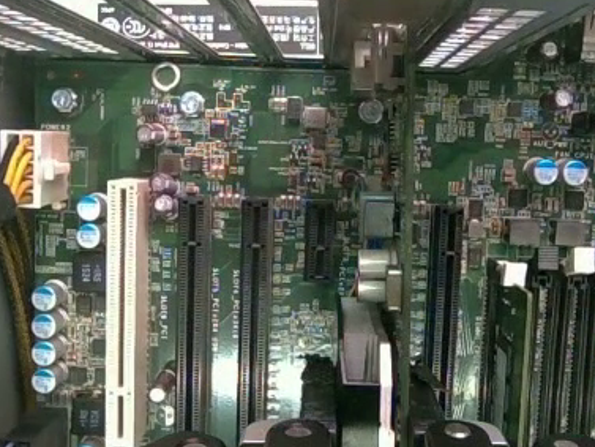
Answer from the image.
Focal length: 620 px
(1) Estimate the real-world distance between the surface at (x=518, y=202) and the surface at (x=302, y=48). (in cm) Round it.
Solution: Approximately 9cm
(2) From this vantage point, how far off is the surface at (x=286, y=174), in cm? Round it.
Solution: Approximately 20cm
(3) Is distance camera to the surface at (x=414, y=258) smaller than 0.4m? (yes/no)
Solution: Yes
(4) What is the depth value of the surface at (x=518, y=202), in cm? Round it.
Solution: Approximately 20cm
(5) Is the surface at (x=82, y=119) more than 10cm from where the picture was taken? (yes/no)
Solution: Yes
